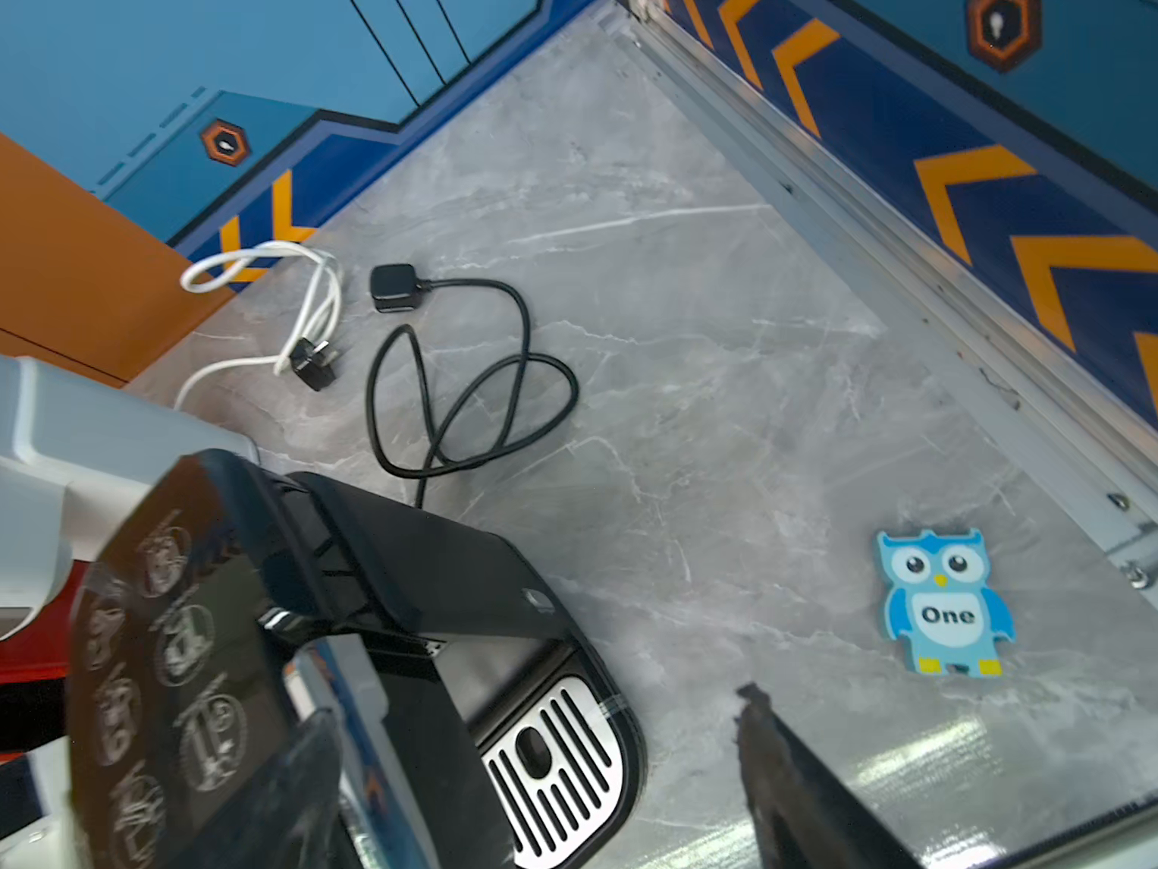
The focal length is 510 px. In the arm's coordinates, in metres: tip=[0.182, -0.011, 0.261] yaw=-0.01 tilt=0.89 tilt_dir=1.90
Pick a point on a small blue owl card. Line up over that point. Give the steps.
Small blue owl card: pixel (945, 605)
Spot straight below the gripper: (699, 676)
Offset right in the image ~ 0.133 m
Offset up in the image ~ 0.036 m
Image right, in the arm's axes = (cos(yaw), sin(yaw)) = (cos(-0.01), sin(-0.01)) = (1.000, -0.010)
Image up, in the arm's axes = (-sin(yaw), cos(yaw)) = (0.010, 1.000)
Move = offset right * image right + offset up * image up = 0.133 * (1.000, -0.010) + 0.036 * (0.010, 1.000) = (0.133, 0.035) m
New position = tip + move = (0.182, -0.011) + (0.133, 0.035) = (0.315, 0.024) m
Length of the move = sqrt(0.133**2 + 0.035**2) = 0.138 m
Lined up to begin with (within 0.02 m)? 0.138 >= 0.02, so no
